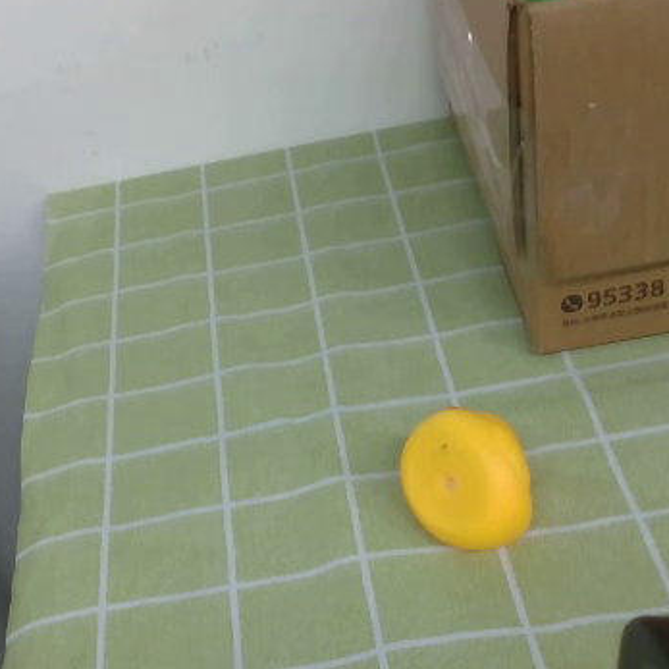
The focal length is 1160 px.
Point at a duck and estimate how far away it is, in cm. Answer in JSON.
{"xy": [467, 481], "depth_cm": 40.9}
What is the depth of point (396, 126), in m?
0.685
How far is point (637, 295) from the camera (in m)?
0.470
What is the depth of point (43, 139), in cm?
68.3
